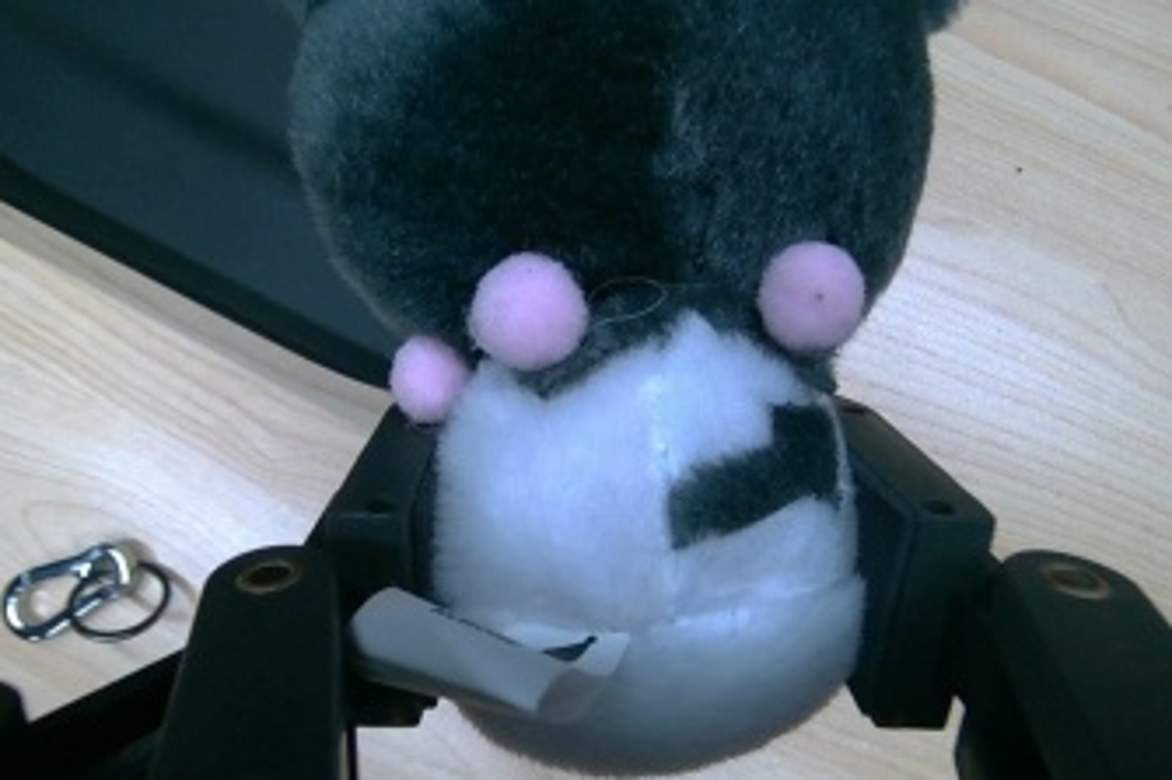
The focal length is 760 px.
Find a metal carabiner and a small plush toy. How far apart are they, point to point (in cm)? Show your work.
Metal carabiner: pixel (103, 568), depth ~ 24.6 cm
Small plush toy: pixel (610, 176), depth ~ 6.8 cm
Gap in the image plane ~ 16.9 cm
Depth gap = 24.6 - 6.8 = 17.8 cm
Straight-line distance = sqrt(gap in the image plane**2 + depth gap**2) = sqrt(16.9**2 + 17.8**2) = 24.5 cm
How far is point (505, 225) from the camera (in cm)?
7.1
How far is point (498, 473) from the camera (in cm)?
7.4
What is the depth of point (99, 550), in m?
0.246
